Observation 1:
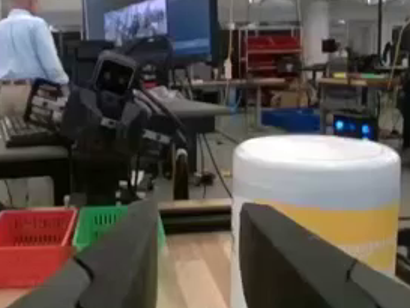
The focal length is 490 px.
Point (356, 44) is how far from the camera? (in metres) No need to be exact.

Maybe 5.3 meters.

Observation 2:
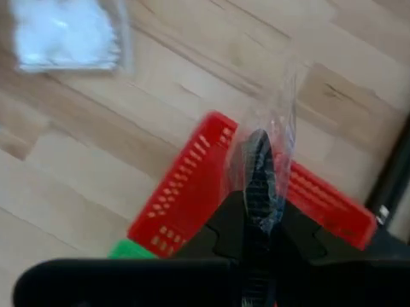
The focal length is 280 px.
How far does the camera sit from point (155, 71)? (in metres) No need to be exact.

That's 0.3 meters.

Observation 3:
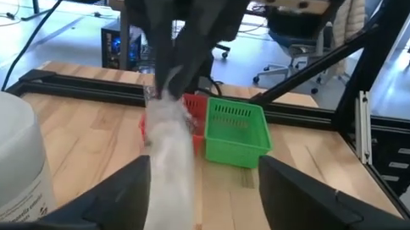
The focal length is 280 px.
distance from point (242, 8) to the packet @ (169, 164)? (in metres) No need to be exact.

Roughly 0.1 meters.

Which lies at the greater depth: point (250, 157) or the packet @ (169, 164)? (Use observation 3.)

I think point (250, 157).

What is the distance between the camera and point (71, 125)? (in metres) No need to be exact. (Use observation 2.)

Its depth is about 0.3 meters.

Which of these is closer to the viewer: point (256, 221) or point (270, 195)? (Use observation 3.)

Should be point (270, 195).

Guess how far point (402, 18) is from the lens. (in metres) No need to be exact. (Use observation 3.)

0.5 meters or so.

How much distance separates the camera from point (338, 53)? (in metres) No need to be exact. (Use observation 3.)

About 0.6 meters from the camera.

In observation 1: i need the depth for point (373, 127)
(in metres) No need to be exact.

It's about 4.5 meters away.

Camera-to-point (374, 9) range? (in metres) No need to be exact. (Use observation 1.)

About 5.3 meters.

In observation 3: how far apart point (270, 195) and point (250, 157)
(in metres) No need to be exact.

Straight line: 0.4 meters.

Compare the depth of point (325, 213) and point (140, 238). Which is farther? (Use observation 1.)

Point (325, 213) lies farther out.

